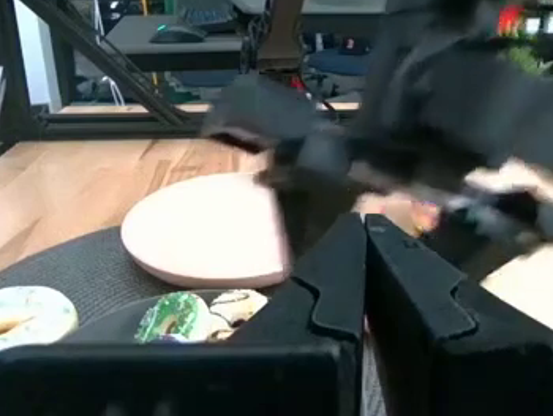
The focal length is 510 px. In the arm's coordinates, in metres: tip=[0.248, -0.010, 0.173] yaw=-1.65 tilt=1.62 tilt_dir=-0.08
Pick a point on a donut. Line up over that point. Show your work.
Donut: pixel (13, 317)
Going straight down, the gripper lands: below the image
Error right in the image ≈ -0.207 m
Error up in the image ≈ 0.183 m
Image right, in the arm's axes = (cos(yaw), sin(yaw)) = (cos(-1.65), sin(-1.65)) = (-0.079, -0.997)
Image up, in the arm's axes = (-sin(yaw), cos(yaw)) = (0.997, -0.079)
Move = error right · image right + error up · image up = -0.207 · (-0.079, -0.997) + 0.183 · (0.997, -0.079) = (0.199, 0.192) m
Target = tip + move = (0.248, -0.010) + (0.199, 0.192) = (0.447, 0.182) m
Distance to move = √(0.199² + 0.192²) = 0.277 m
Lined up already (within 0.02 m)? 0.277 ≥ 0.02, so no
